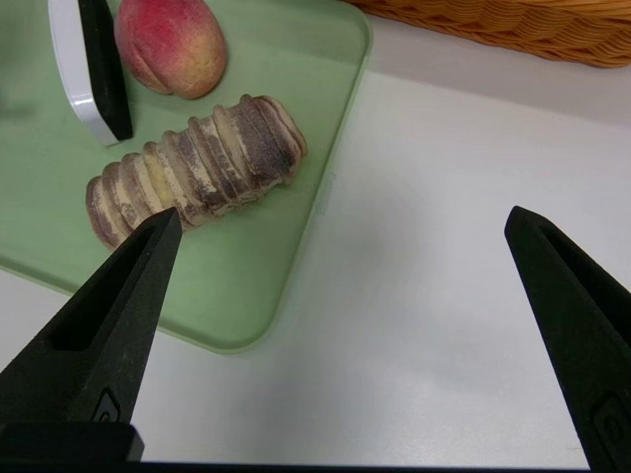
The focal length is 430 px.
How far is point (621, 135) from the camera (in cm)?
28.2
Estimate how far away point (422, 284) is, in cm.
27.8
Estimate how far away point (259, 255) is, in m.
0.294
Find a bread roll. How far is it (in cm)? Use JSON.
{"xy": [203, 165], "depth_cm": 26.9}
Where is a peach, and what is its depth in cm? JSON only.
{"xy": [173, 46], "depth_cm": 27.0}
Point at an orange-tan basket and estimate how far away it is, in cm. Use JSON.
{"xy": [571, 33], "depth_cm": 25.9}
